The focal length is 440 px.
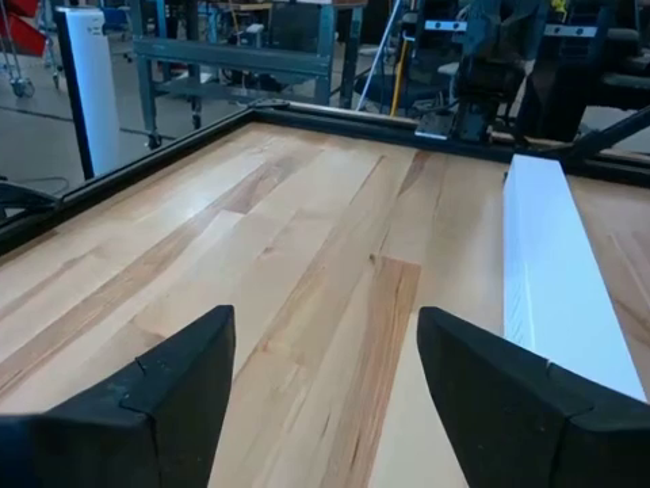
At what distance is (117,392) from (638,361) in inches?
13.58

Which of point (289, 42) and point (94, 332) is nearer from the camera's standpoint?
point (94, 332)

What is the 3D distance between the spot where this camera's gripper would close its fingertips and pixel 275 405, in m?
0.164

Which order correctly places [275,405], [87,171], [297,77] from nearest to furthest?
[275,405], [87,171], [297,77]

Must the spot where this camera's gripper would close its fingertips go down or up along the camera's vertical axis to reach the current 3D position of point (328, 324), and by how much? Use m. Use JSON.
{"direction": "down", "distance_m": 0.037}

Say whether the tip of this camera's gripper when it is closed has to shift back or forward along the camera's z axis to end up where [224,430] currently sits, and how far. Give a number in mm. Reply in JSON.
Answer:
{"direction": "forward", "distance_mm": 128}

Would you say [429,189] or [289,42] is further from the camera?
[289,42]

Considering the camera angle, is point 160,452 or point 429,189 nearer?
point 160,452

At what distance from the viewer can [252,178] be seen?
0.508m

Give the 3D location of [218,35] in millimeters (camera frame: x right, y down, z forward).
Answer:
(-671, -1306, 2708)

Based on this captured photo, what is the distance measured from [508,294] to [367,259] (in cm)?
11.2

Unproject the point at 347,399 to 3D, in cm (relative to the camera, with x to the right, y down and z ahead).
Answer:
(1.3, 9.2, 26.1)

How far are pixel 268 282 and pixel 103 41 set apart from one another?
5.285 ft

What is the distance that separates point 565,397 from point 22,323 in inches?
13.30

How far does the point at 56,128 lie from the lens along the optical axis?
3091 millimetres

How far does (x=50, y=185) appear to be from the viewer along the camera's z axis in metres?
2.327

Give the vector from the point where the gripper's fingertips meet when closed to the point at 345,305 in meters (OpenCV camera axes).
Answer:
(0.014, 0.026, 0.219)

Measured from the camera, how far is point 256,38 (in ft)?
8.863

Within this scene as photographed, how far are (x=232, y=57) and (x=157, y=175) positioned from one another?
7.543ft

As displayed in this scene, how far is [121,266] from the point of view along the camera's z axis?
35.1 cm

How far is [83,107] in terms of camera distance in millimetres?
1602

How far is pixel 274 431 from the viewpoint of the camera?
0.239 meters

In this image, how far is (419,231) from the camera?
1.391 feet

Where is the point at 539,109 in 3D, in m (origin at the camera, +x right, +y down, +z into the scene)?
(0.474, -0.299, 1.014)

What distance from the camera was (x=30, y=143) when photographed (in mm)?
2836

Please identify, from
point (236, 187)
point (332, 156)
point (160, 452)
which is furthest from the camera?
point (332, 156)

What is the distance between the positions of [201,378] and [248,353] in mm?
217
